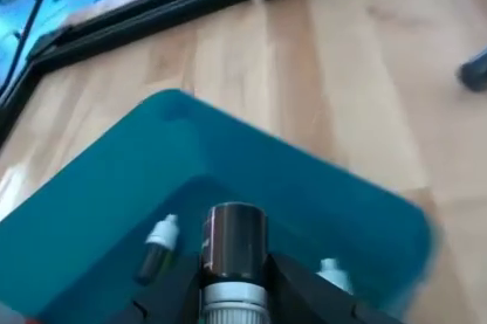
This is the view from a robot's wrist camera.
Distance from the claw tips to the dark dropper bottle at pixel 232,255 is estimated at 1.4 cm.
